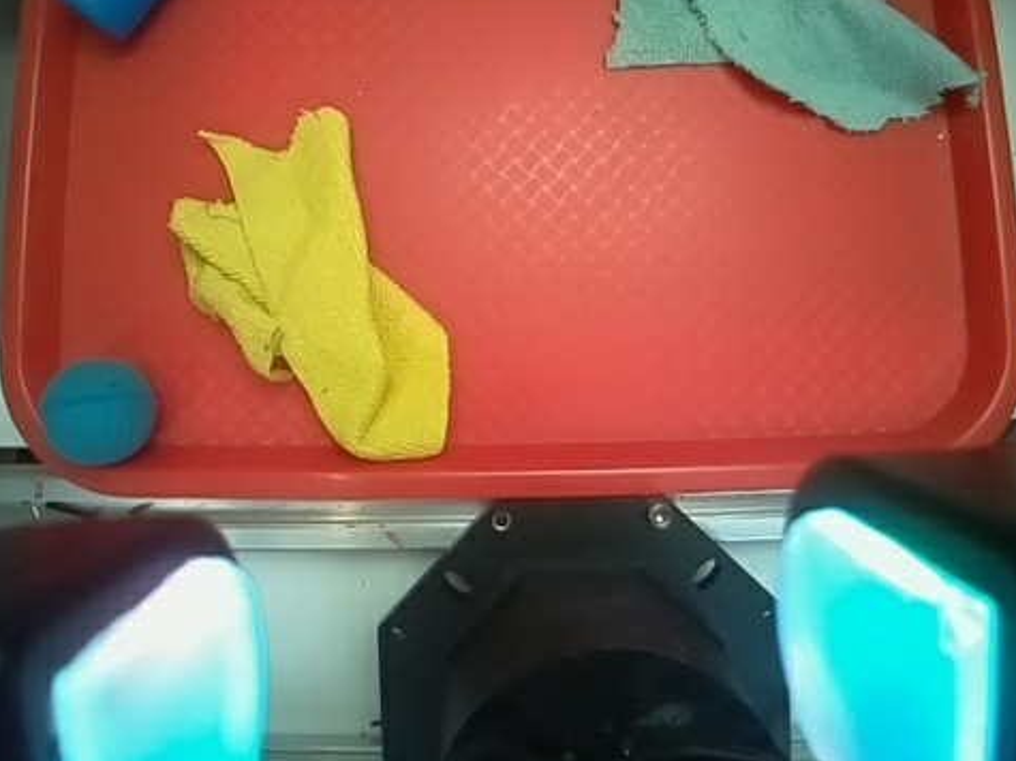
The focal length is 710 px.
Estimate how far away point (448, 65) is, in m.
0.302
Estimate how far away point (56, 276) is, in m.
0.285
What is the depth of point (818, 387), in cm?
29.4
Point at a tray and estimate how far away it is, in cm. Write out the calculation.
Location: (582, 289)
Endpoints: (13, 140), (1006, 140)
Span in pixels = 1006 - 13 = 993 px
Physical span ≈ 41.8 cm
Depth = focal length × physical span / span in pixels = 710 × 41.8 / 993 = 29.9 cm
